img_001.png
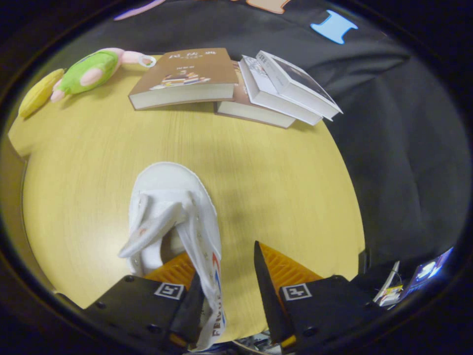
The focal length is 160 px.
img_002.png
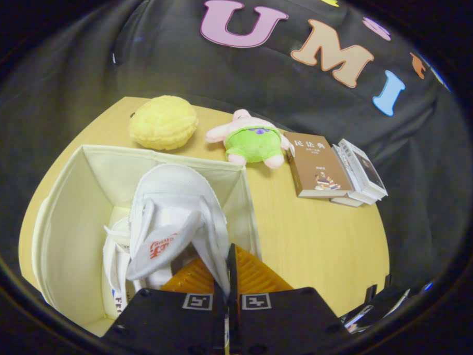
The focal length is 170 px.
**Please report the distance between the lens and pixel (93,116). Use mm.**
Approx. 580 mm.

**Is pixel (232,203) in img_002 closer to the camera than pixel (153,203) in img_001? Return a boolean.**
False

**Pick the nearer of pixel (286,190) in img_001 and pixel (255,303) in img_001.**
Pixel (255,303) in img_001.

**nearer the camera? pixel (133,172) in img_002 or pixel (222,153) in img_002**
Pixel (133,172) in img_002.

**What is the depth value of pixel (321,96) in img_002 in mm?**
Approx. 648 mm.

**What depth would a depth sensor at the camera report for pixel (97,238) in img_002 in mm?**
Approx. 174 mm.

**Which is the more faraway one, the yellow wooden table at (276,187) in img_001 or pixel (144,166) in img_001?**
The yellow wooden table at (276,187) in img_001.

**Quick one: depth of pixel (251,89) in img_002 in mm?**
Approx. 679 mm.

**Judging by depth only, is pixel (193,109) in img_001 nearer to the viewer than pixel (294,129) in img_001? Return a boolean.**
True

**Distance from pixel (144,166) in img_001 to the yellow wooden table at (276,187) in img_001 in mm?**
Approx. 200 mm.

